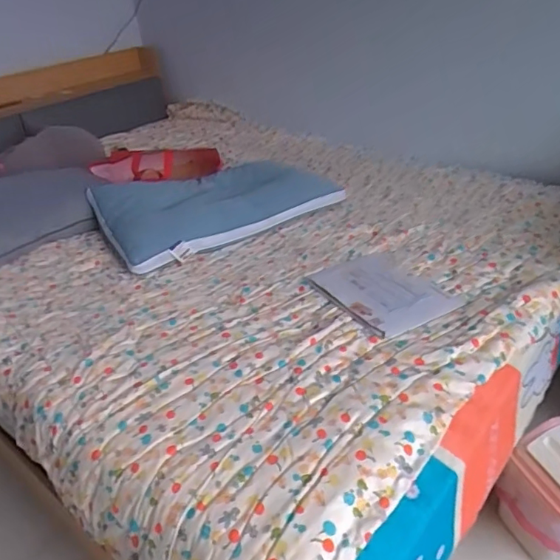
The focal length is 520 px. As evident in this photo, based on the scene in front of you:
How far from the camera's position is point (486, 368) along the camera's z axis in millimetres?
954

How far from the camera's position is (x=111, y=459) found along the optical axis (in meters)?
0.883

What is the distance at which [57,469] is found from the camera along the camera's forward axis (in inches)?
36.92

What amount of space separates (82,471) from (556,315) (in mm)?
990

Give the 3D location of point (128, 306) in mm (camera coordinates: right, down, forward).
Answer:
(-372, 66, 1271)

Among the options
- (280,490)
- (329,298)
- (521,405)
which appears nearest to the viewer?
(280,490)

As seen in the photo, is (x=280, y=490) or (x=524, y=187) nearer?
(x=280, y=490)

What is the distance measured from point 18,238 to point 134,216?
34.5cm

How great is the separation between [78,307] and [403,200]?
1.005 metres

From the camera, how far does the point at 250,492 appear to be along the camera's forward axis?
777 mm

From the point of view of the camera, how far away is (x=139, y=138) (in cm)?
235.4

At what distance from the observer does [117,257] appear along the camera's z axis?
1513 mm

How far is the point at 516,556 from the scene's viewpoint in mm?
1239

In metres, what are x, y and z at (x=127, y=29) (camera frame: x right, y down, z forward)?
(-0.764, -1.256, 2.595)

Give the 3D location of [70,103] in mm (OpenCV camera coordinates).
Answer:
(-959, -810, 2373)

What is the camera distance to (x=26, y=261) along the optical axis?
148.6 cm

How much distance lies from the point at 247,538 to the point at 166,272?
32.15 inches

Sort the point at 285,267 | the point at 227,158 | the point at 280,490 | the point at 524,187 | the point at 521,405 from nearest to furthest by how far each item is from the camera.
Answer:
1. the point at 280,490
2. the point at 521,405
3. the point at 285,267
4. the point at 524,187
5. the point at 227,158

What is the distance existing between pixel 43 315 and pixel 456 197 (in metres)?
1.219

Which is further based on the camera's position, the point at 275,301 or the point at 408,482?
the point at 275,301

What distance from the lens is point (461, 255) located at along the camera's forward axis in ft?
4.341

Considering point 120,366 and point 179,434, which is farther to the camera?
point 120,366

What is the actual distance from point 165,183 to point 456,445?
4.037ft
